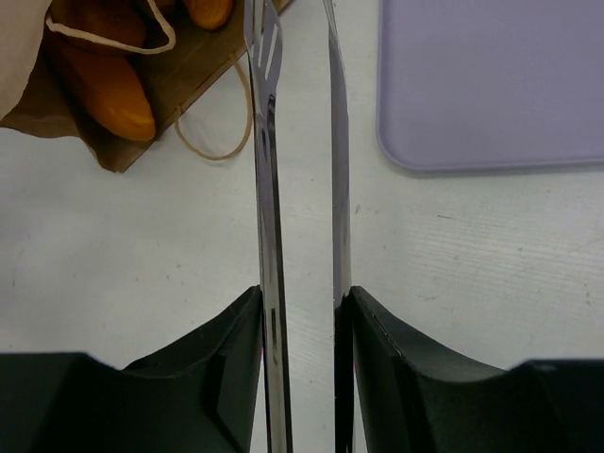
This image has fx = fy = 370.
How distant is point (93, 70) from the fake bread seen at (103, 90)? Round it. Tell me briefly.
I get 1 in.

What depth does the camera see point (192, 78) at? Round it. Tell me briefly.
Somewhere near 14 in.

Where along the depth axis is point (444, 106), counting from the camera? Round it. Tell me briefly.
The depth is 11 in.

